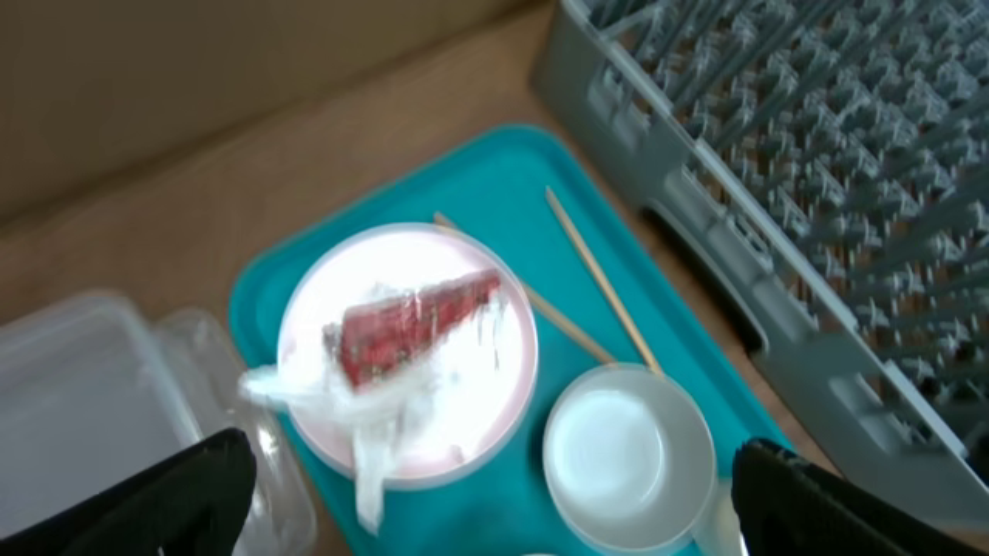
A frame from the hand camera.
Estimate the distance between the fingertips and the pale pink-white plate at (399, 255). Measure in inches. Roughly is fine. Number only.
12
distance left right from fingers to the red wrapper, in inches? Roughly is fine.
3 to the left
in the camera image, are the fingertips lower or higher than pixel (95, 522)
higher
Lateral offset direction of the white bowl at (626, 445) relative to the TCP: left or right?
right
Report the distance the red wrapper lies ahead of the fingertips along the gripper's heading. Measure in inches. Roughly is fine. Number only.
9
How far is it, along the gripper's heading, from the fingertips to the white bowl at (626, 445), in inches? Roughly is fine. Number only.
8
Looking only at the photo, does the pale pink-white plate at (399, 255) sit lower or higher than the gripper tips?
higher
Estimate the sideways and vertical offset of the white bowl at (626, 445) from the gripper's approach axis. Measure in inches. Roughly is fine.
4 to the right, 8 down
